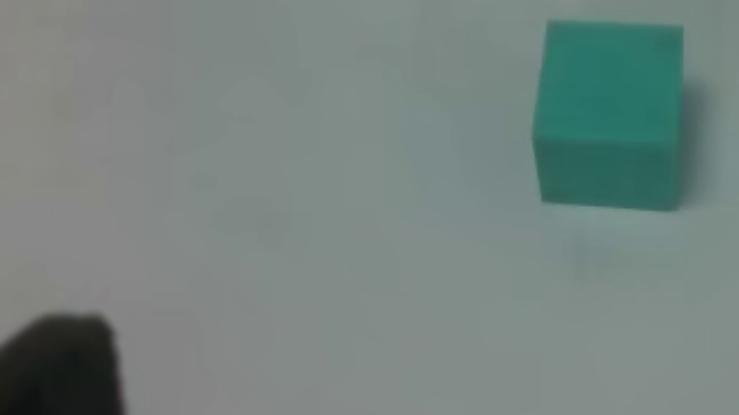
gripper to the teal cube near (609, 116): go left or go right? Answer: The teal cube near (609, 116) lies to the gripper's right.
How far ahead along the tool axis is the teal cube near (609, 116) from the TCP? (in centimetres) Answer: The axial distance from the jaws to the teal cube near (609, 116) is 23.4 centimetres.
